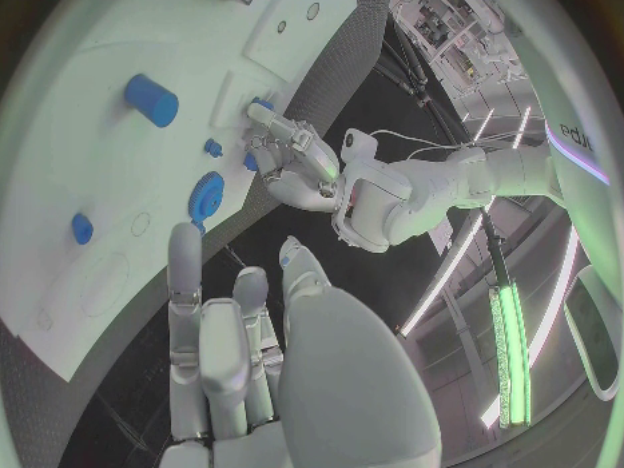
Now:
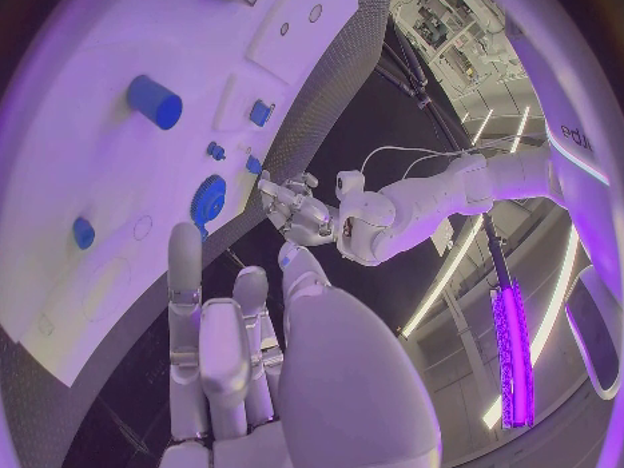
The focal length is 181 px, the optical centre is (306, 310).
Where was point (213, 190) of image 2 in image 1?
[210, 187]
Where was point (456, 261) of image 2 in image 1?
[455, 260]
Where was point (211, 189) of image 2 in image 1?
[209, 185]
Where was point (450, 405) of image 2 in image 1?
[449, 405]
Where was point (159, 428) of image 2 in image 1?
[158, 425]
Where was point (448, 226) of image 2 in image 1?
[447, 225]
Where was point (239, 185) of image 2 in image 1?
[237, 182]
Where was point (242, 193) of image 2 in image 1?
[240, 190]
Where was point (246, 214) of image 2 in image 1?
[244, 211]
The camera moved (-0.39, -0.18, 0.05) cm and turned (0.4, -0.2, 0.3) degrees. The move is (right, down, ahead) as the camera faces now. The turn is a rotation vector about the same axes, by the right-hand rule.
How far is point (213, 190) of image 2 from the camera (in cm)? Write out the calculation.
Same point in image 1: (210, 187)
Lens distortion: too large to triangulate
Depth by eye ≈ 19.8 cm
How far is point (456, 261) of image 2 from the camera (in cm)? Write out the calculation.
Same point in image 1: (455, 260)
Lens distortion: too large to triangulate
Depth by eye ≈ 196.0 cm
